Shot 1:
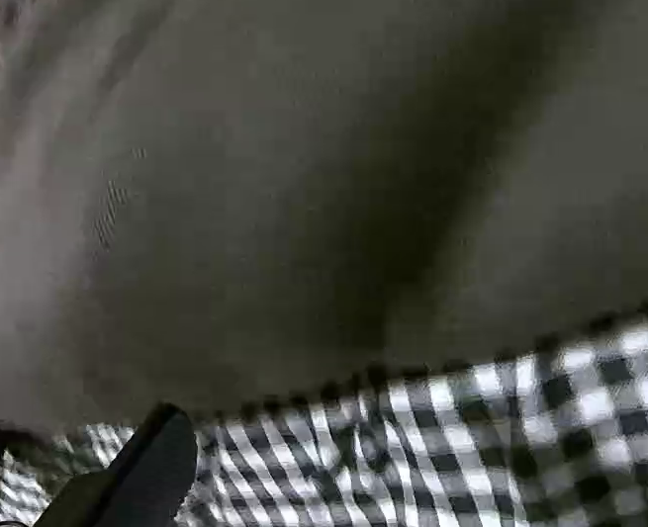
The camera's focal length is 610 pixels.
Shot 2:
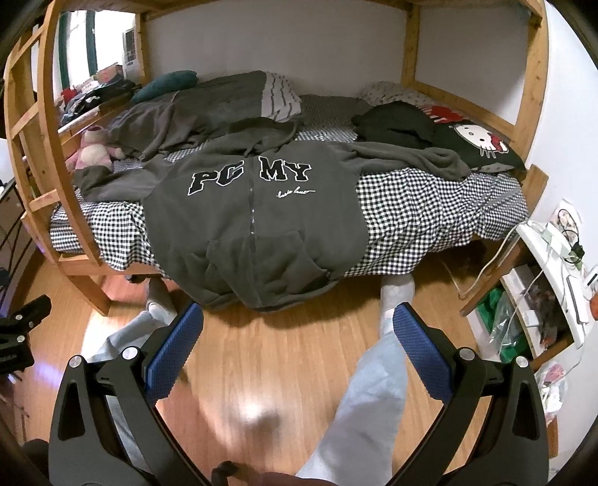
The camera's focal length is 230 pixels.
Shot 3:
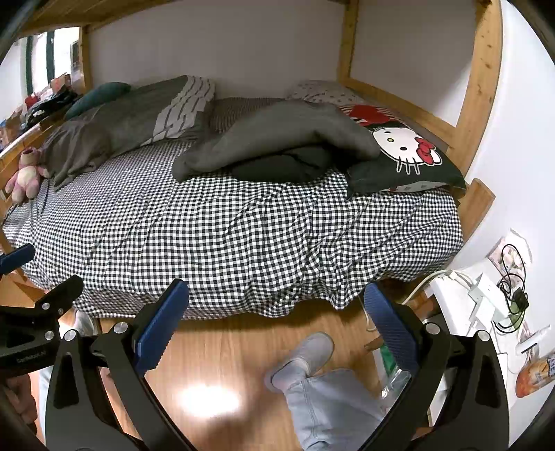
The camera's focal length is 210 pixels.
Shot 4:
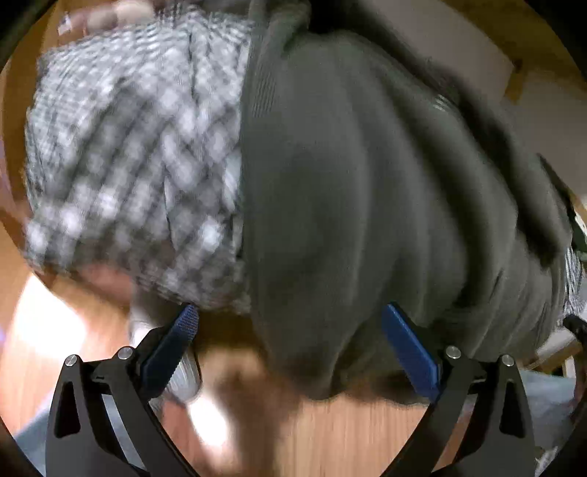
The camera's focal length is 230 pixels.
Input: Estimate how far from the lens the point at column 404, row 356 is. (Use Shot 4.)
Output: Approximately 7.9 centimetres.
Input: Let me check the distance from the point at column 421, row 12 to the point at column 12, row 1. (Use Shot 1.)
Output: Roughly 78.5 centimetres in a straight line.
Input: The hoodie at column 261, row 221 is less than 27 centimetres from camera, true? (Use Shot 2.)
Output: no
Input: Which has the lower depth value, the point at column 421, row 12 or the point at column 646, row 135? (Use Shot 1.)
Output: I'd say the point at column 646, row 135.
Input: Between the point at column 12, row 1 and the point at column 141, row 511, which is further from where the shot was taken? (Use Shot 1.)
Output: The point at column 12, row 1 is more distant.
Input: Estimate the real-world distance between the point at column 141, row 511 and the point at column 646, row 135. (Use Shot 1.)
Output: About 11.4 centimetres.
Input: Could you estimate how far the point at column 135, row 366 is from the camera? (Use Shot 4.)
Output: I'd estimate 5.8 centimetres.
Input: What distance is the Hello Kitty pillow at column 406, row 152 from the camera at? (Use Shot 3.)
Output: Close to 50.0 centimetres.
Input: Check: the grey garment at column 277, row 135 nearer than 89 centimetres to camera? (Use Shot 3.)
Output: yes
